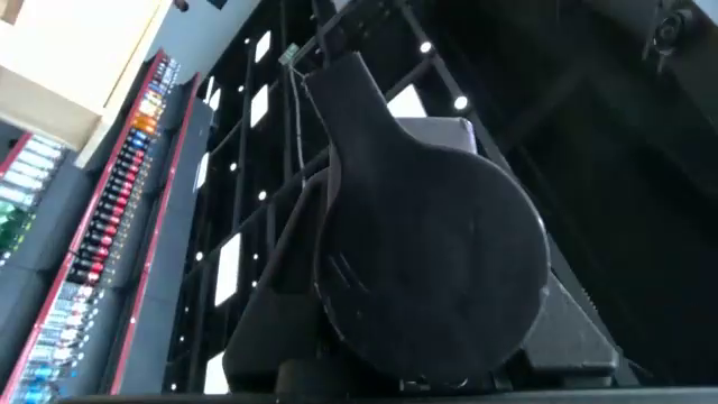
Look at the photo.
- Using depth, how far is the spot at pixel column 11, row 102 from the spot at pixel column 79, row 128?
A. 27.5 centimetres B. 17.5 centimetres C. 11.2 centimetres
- C
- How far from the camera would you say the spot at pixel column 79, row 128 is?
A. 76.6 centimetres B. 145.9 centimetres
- A
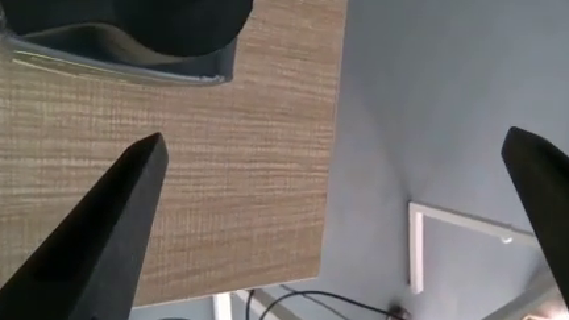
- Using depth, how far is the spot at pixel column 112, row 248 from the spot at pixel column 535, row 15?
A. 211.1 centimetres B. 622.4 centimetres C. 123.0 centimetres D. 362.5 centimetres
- A
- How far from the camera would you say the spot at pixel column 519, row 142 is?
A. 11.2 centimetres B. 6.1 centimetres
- A
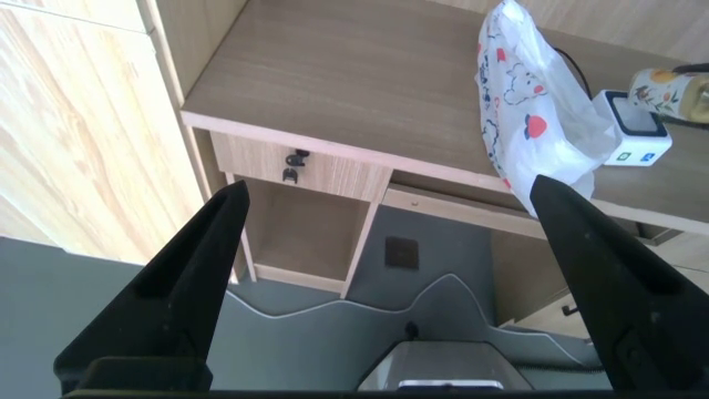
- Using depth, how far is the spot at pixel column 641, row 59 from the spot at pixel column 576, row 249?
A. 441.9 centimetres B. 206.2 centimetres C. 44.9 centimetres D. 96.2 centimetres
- D
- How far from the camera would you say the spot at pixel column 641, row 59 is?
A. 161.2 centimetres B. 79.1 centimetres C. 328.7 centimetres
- B
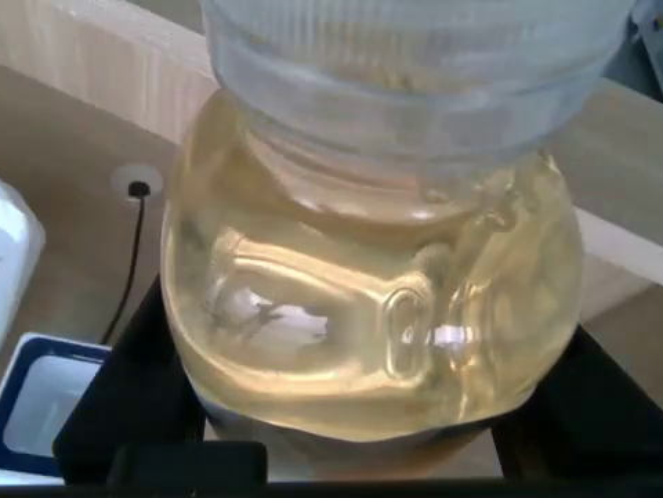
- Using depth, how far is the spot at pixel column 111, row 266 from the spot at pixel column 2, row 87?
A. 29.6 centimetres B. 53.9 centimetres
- A
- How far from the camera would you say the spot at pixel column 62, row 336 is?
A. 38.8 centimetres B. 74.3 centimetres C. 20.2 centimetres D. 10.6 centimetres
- A
